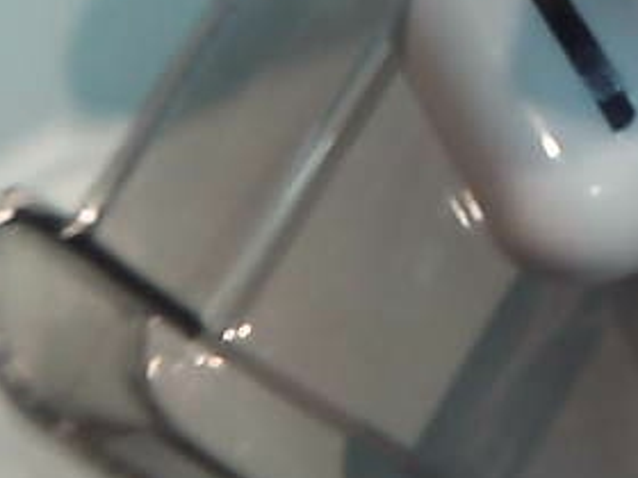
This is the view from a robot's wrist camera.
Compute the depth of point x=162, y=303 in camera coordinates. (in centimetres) About 19.8cm.
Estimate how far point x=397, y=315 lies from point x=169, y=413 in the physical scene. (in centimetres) About 4.6cm.
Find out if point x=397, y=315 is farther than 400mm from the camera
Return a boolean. False
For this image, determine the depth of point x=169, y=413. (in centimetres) About 19.1cm.
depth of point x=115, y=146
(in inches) About 8.3in.
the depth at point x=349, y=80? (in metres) About 0.206m.
